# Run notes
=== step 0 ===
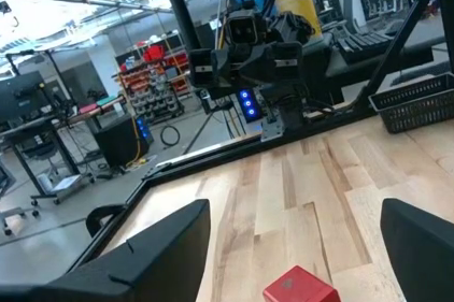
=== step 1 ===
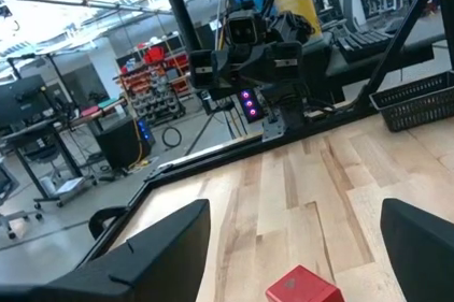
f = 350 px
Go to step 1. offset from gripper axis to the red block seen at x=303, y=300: 1 inch to the right and 6 inches down
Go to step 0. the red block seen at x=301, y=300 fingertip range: 8 inches
